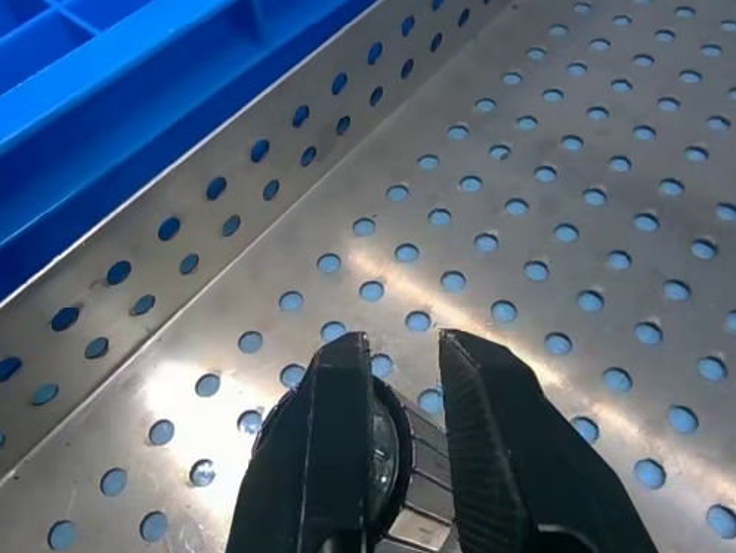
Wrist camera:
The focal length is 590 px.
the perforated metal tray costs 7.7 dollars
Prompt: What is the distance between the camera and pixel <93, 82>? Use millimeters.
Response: About 123 mm.

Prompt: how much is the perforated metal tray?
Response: it costs 7.7 dollars.

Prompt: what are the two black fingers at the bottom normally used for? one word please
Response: gripping

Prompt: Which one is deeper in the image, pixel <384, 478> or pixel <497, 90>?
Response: Pixel <497, 90>.

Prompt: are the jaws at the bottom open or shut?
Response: open, with a gap between them

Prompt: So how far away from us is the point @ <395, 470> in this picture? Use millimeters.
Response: About 90 mm.

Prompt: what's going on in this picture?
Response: a black two-fingered gripper is over a shiny metal surface full of round holes, with a round dark-rimmed object by the fingers and a blue plastic piece in the top left corner.

